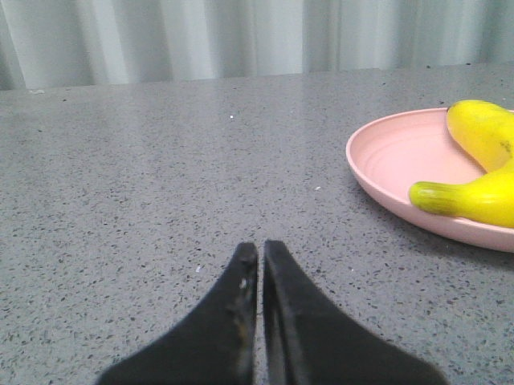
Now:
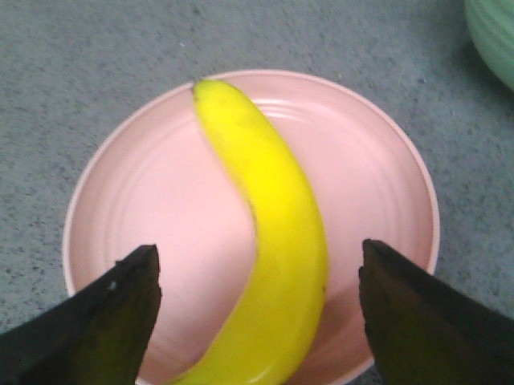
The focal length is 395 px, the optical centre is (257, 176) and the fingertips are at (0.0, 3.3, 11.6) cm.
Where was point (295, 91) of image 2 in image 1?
out of view
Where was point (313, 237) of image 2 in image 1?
out of view
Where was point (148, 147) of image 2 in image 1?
[395, 138]
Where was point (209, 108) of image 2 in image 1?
[466, 106]
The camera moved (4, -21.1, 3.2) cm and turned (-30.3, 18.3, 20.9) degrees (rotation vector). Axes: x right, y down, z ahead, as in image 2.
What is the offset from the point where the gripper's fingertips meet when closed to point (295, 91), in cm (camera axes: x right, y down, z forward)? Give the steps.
Same point in image 1: out of view, so can't triangulate
Depth by eye ≈ 27.2 cm
Right of the camera = (x - centre x) × depth / focal length = (295 - 257) × 27.2 / 395 = 2.6 cm
Down from the camera = (y - centre y) × depth / focal length = (91 - 176) × 27.2 / 395 = -5.9 cm
Offset = (right, down, depth) - fingertips = (2.6, -5.9, 27.2) - (0.0, 3.3, 11.6) = (2.6, -9.2, 15.6) cm
If I closed now, would that point be between the fingertips? no
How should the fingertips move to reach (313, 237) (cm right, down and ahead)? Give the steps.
Same point in image 1: out of view, so can't triangulate
Depth by eye ≈ 18.1 cm
Right of the camera = (x - centre x) × depth / focal length = (313 - 257) × 18.1 / 395 = 2.6 cm
Down from the camera = (y - centre y) × depth / focal length = (237 - 176) × 18.1 / 395 = 2.8 cm
Offset = (right, down, depth) - fingertips = (2.6, 2.8, 18.1) - (0.0, 3.3, 11.6) = (2.6, -0.5, 6.5) cm
If I closed now, would that point be between the fingertips? no
